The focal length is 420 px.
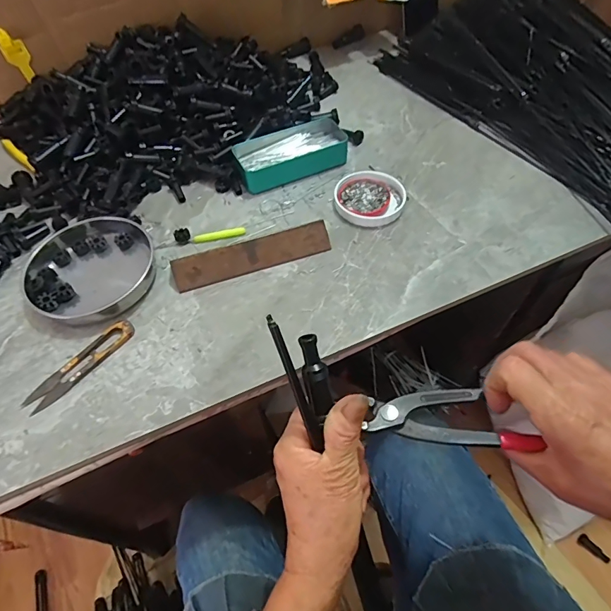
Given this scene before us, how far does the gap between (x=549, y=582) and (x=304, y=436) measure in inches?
14.22

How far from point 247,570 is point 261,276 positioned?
356 millimetres

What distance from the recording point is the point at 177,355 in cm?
42.5

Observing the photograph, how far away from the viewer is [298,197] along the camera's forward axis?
0.565m

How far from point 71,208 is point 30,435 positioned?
12.02 inches

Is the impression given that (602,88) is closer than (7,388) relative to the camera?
No

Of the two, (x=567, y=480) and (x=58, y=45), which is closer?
(x=567, y=480)

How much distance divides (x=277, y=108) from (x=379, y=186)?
230mm

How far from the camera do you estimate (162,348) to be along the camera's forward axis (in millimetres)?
431

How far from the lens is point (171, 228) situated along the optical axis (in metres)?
0.538

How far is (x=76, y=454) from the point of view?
0.371m

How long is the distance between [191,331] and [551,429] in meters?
0.333

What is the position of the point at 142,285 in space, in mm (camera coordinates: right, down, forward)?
(-181, -22, 464)

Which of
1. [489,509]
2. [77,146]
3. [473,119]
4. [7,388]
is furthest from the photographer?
[473,119]

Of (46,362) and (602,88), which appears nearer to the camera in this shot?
(46,362)

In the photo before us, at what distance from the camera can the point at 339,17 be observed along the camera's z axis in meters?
0.760

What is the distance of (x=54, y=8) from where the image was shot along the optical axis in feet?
2.087

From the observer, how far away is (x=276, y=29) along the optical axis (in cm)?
77.5

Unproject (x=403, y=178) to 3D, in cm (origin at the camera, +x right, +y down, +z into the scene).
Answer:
(13.7, -17.7, 58.0)

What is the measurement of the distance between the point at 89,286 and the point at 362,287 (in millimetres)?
319

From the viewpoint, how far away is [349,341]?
431 millimetres

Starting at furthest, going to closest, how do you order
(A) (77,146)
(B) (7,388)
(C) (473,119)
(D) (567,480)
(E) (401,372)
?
(E) (401,372) → (C) (473,119) → (A) (77,146) → (B) (7,388) → (D) (567,480)

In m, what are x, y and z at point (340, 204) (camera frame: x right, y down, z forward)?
(0.045, -0.130, 0.536)
